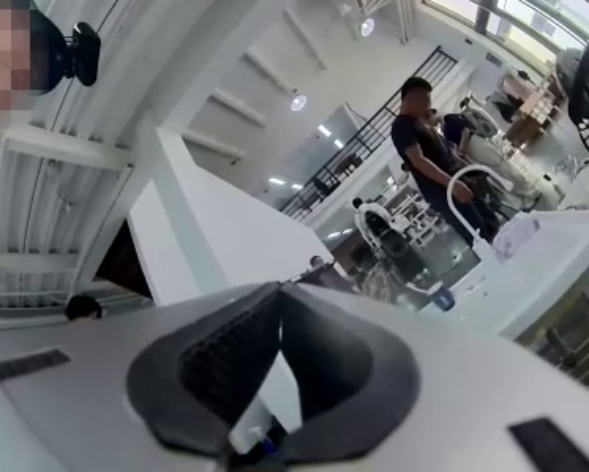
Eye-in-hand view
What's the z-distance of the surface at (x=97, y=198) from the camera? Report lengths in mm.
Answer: 1854 mm
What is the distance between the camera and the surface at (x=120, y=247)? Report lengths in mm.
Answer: 2483 mm
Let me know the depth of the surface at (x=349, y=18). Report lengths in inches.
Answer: 174.0 in
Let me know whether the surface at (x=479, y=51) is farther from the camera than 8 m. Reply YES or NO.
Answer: NO
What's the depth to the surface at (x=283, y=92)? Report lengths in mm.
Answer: 6498 mm
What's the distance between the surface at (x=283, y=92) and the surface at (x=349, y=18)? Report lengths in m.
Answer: 2.973 m
